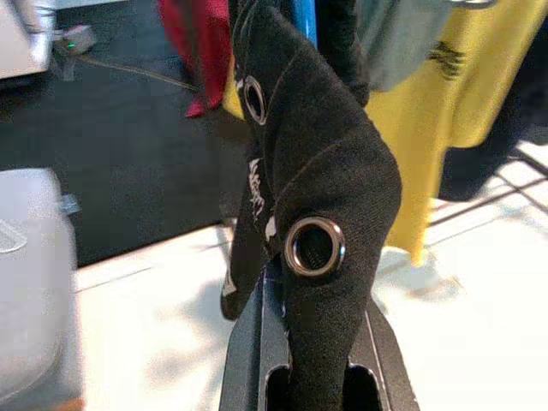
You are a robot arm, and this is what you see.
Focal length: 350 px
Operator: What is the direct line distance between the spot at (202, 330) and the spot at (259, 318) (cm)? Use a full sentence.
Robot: distance from the spot at (202, 330) to the spot at (259, 318) is roughly 79.0 cm
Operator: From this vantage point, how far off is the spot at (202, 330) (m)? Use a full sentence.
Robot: The spot at (202, 330) sits 0.799 m from the camera.
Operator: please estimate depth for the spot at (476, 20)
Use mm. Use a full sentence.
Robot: From the lens, the spot at (476, 20) is about 380 mm away.
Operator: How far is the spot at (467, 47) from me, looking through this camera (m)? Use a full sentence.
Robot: In this image, the depth of the spot at (467, 47) is roughly 0.402 m.
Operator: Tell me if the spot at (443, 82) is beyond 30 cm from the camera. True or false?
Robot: true
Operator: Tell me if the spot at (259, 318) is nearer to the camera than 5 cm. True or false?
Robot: false
